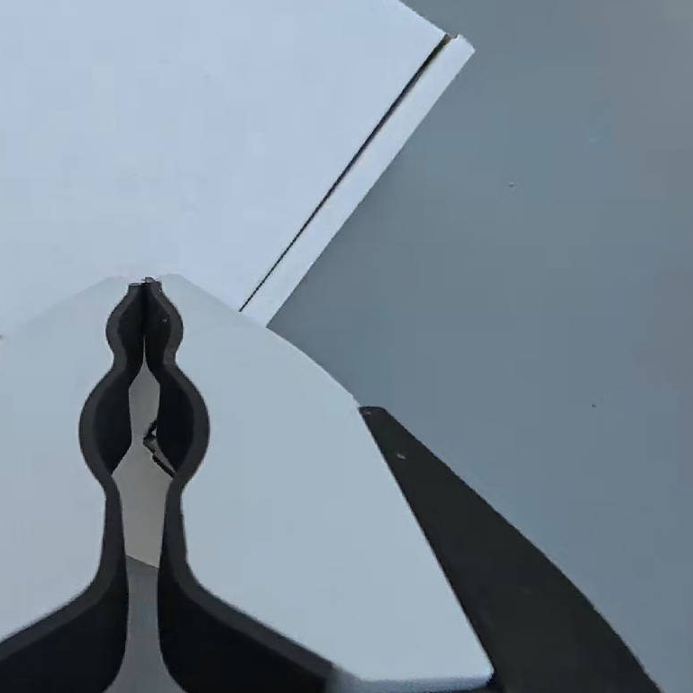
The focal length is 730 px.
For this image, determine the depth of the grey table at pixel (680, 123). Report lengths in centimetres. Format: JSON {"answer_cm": 24}
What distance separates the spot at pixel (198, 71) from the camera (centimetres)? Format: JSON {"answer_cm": 14}
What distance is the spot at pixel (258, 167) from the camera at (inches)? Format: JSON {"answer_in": 6}
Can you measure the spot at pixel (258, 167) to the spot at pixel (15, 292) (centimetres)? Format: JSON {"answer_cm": 5}
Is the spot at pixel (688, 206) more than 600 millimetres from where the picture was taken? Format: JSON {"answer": false}
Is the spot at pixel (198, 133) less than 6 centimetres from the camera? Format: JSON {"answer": false}
